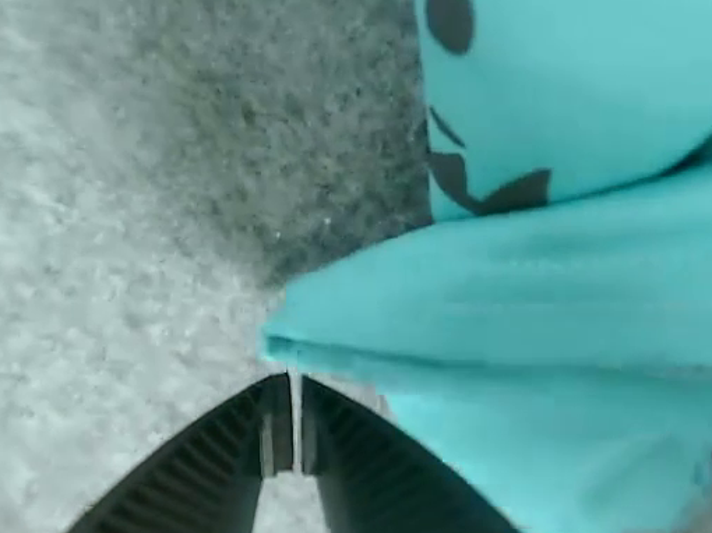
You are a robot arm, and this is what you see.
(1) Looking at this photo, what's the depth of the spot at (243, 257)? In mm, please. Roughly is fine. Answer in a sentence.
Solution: In camera coordinates, the spot at (243, 257) has a depth of 151 mm.
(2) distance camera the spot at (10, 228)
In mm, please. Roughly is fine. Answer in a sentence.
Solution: From where the picture was taken, the spot at (10, 228) is about 148 mm away.
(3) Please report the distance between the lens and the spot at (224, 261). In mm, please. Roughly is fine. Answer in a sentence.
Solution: The spot at (224, 261) appears at a camera distance of 151 mm.
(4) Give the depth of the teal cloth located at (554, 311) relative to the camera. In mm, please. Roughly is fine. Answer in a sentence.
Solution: The teal cloth located at (554, 311) appears at a camera distance of 139 mm.
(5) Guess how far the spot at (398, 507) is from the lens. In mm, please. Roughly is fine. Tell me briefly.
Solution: The spot at (398, 507) is at a depth of 93 mm.
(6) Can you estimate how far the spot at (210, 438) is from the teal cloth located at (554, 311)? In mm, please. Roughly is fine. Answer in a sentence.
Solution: Taking depth into account, the teal cloth located at (554, 311) and the spot at (210, 438) are 78 mm apart.
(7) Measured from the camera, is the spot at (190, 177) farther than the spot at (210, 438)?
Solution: Yes.
